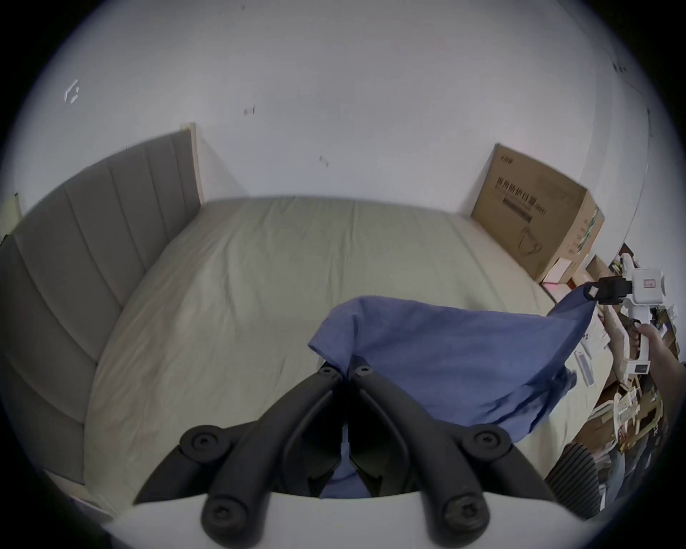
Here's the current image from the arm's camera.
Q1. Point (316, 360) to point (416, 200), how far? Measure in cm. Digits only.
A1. 96.3

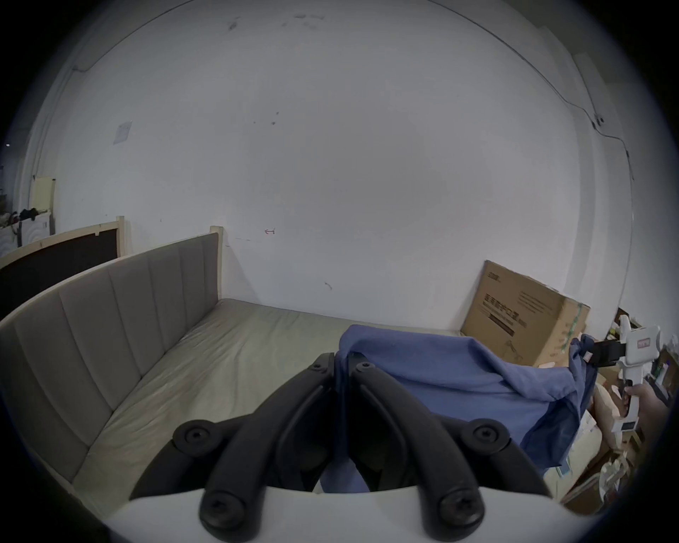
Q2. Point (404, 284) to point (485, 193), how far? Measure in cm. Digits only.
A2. 75.1

